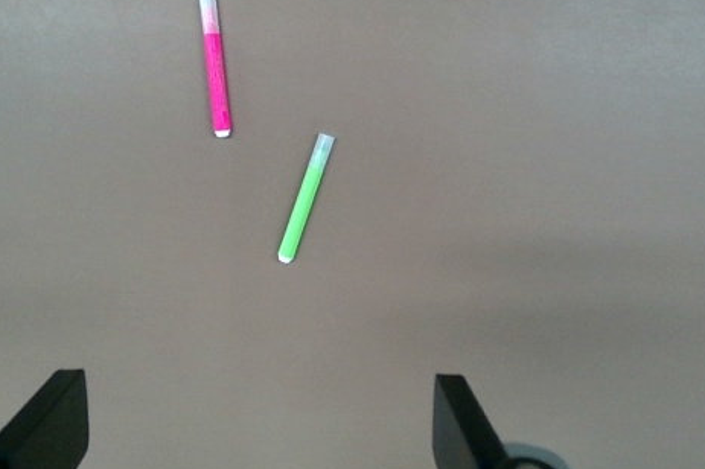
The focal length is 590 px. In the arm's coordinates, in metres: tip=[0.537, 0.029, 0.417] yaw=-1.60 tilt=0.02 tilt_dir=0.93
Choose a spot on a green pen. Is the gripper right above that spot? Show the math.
Green pen: at (323, 145)
Going straight down, the gripper lands at: (298, 192)
Error right in the image ≈ 0.025 m
Error up in the image ≈ 0.046 m
Image right, in the arm's axes = (cos(yaw), sin(yaw)) = (cos(-1.60), sin(-1.60)) = (-0.029, -1.000)
Image up, in the arm's axes = (-sin(yaw), cos(yaw)) = (1.000, -0.029)
Move = error right × image right + error up × image up = 0.025 × (-0.029, -1.000) + 0.046 × (1.000, -0.029) = (0.045, -0.026) m
Target = tip + move = (0.537, 0.029) + (0.045, -0.026) = (0.582, 0.003) m
Length of the move = √(0.045² + (-0.026)²) = 0.052 m
Lined up (within 0.02 m)? 0.052 ≥ 0.02, so no
